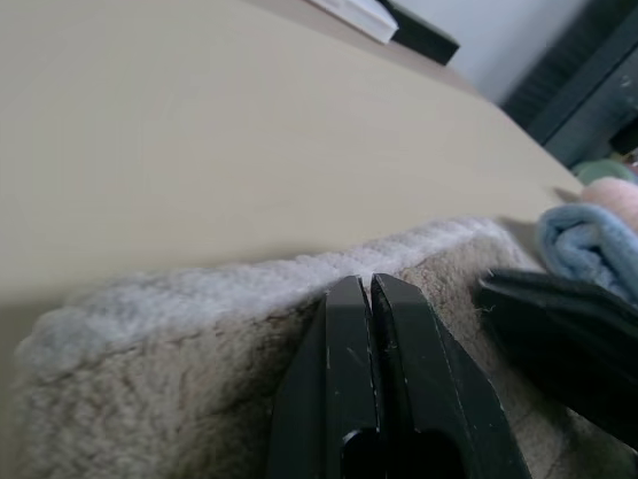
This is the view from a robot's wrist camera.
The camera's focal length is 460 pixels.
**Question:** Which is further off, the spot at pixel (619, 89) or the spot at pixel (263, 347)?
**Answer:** The spot at pixel (619, 89).

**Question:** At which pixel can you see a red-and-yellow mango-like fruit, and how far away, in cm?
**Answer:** I can't answer that: there isn't a red-and-yellow mango-like fruit in the photo.

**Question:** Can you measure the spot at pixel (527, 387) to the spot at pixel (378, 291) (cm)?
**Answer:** 7 centimetres.

